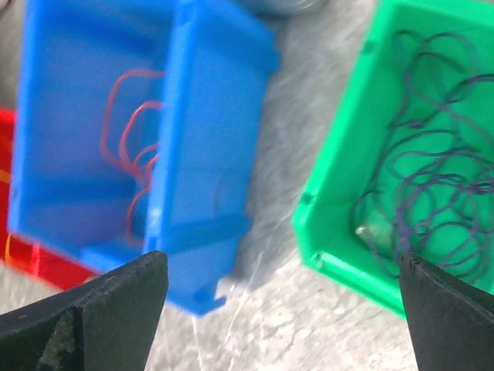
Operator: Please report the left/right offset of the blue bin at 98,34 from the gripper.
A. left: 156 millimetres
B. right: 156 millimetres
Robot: A. left: 156 millimetres
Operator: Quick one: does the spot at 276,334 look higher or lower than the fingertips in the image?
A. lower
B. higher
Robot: A. lower
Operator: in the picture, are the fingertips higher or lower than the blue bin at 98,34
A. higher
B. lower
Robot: B. lower
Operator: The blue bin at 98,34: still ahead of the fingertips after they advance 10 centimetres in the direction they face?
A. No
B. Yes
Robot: B. Yes
